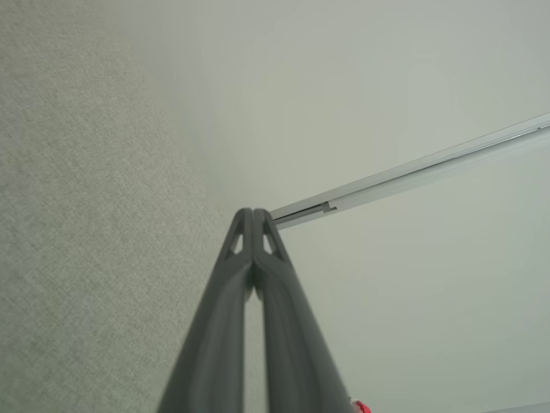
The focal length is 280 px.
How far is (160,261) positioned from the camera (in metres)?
0.23

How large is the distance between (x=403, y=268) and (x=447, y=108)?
424 mm

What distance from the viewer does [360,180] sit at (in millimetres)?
699

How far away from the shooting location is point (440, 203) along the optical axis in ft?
2.31

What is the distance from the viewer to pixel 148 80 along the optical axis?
32.0cm

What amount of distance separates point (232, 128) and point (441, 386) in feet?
3.33

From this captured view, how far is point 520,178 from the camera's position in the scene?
25.74 inches

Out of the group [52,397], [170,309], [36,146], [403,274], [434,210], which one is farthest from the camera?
[403,274]

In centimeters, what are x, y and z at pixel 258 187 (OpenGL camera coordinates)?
(-4.3, 4.9, -73.3)

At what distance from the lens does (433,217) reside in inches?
28.36

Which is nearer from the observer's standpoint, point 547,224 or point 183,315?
point 183,315

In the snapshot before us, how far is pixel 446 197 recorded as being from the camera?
694 mm

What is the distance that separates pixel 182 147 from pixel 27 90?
177 mm

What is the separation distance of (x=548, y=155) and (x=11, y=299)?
0.90m

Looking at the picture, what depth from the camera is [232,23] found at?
0.57 meters

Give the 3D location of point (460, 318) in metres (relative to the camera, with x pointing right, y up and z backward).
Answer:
(0.543, -0.327, -0.843)

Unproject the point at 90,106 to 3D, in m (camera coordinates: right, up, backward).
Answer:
(-0.150, 0.081, -0.215)

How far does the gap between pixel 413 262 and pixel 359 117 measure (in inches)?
16.71

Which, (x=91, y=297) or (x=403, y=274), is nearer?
(x=91, y=297)

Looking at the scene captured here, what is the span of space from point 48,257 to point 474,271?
36.18 inches

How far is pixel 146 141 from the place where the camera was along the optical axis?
0.27 metres

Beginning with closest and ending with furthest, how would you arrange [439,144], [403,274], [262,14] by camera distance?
[262,14] → [439,144] → [403,274]

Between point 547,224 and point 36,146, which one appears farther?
point 547,224
